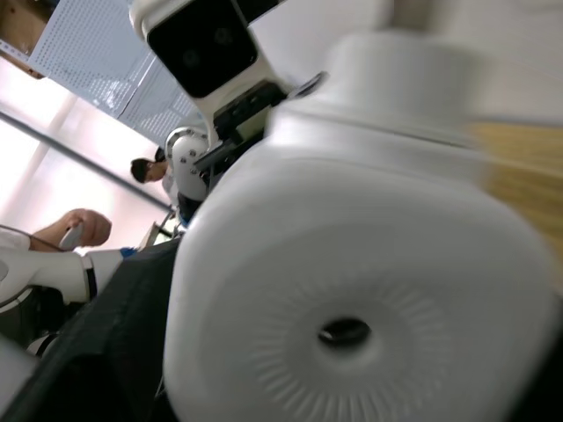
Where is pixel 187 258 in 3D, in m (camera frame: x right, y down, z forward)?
(-0.017, 0.008, 0.061)

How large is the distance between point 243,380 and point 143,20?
15.6cm

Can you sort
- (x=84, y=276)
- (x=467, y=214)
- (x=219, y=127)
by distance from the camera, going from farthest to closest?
1. (x=84, y=276)
2. (x=219, y=127)
3. (x=467, y=214)

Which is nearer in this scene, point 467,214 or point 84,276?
point 467,214

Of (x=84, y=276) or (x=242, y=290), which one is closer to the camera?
(x=242, y=290)

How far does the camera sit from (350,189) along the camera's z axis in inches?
2.24

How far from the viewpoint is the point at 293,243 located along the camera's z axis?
0.06 metres

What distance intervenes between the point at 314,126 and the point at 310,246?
0.03 meters

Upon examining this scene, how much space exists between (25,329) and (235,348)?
1.074 feet

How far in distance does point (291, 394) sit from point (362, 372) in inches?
0.53

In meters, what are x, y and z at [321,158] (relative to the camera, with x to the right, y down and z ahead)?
(0.007, -0.009, 0.061)

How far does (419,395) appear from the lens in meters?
0.06

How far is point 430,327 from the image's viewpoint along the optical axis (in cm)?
5.9

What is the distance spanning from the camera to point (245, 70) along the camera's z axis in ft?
0.58

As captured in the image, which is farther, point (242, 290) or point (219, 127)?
point (219, 127)

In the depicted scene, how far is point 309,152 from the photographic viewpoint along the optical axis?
0.206 ft

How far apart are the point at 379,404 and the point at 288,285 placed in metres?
0.03

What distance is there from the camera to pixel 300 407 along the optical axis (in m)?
0.06

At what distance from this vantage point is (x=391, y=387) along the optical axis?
6.2 cm

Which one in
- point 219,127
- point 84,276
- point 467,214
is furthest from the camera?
point 84,276

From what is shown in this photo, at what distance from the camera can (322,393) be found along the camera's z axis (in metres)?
0.06

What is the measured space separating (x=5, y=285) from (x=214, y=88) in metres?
0.26

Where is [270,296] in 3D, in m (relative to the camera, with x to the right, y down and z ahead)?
(-0.002, 0.014, 0.059)
